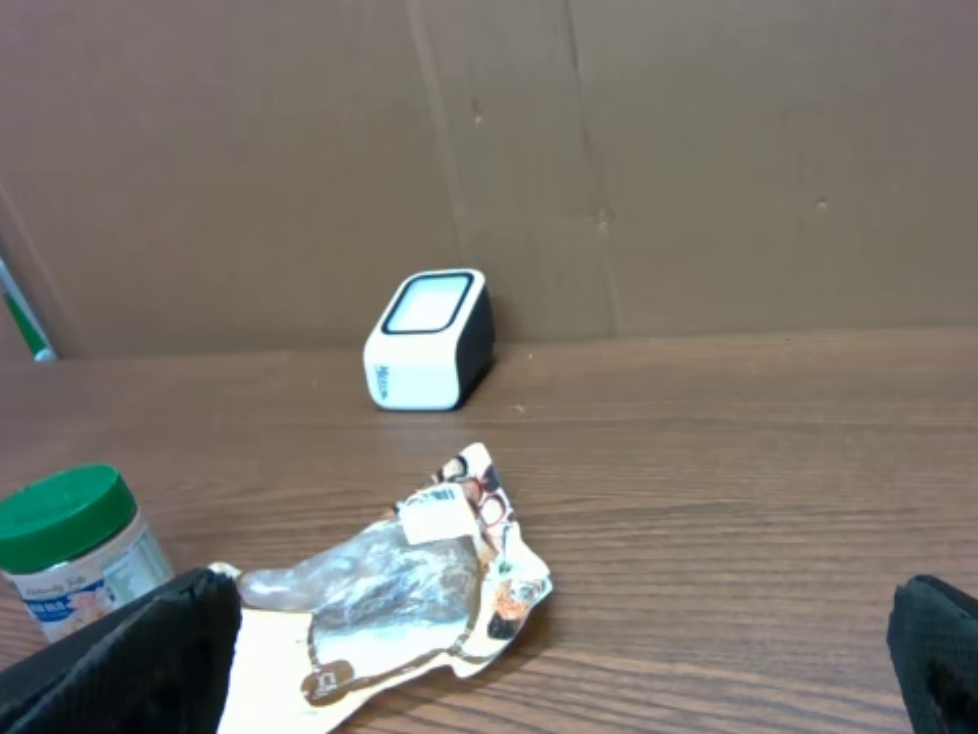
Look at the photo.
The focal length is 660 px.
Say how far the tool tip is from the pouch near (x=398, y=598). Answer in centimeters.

26.9 centimeters

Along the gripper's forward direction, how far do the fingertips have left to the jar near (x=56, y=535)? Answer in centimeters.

19.7 centimeters

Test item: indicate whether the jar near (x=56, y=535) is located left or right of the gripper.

left

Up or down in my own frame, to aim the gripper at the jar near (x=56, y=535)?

down

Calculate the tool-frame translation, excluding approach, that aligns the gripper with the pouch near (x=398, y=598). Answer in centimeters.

9.3 centimeters left, then 17.5 centimeters down

